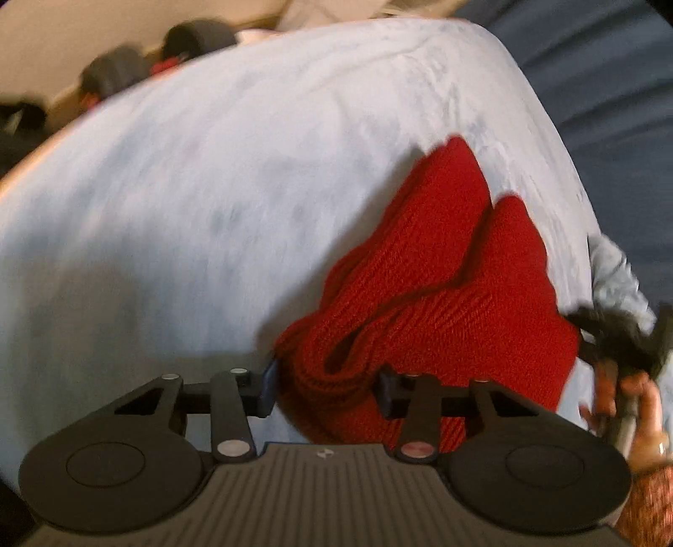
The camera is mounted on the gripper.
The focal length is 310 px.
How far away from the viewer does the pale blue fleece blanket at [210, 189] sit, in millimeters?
Estimated at 167 mm.

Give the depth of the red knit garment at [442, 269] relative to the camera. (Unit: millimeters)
Roughly 185 mm.

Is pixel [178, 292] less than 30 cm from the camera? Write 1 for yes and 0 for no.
1

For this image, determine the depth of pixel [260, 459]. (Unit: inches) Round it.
2 in from the camera.

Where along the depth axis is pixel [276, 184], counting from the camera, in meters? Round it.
It's about 0.19 m away.

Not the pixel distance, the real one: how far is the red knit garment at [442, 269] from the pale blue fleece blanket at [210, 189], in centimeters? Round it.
approx 15 cm

